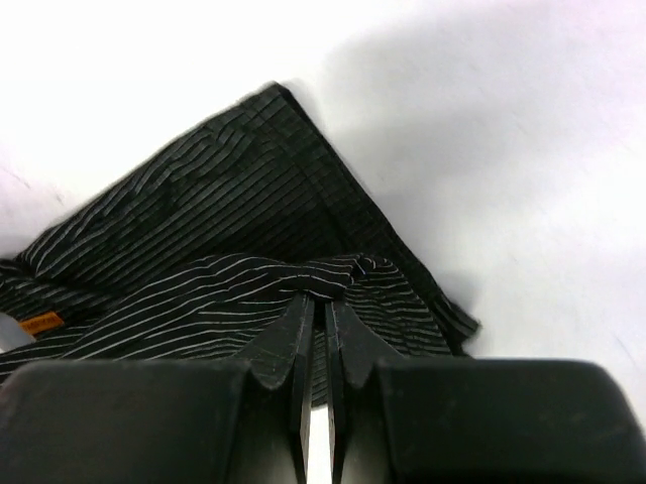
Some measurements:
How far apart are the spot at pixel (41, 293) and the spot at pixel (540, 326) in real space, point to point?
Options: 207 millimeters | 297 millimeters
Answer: 297 millimeters
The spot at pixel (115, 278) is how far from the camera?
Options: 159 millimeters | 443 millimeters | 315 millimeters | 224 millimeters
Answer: 224 millimeters
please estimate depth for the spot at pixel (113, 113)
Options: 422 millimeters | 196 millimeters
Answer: 196 millimeters
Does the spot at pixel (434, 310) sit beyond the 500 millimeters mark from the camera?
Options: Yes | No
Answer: No
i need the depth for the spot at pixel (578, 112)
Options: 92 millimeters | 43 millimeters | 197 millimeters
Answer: 197 millimeters
